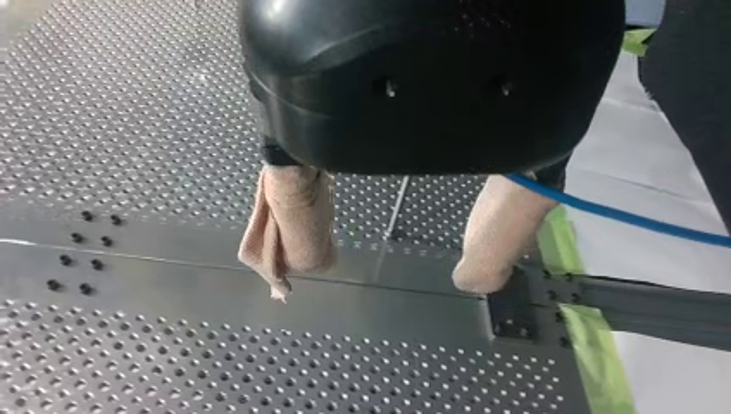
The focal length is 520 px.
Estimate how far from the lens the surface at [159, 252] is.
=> 559 millimeters
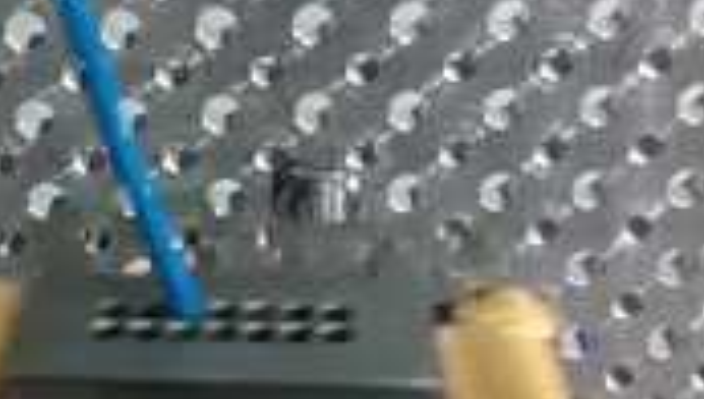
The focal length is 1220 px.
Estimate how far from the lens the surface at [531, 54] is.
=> 258 millimeters
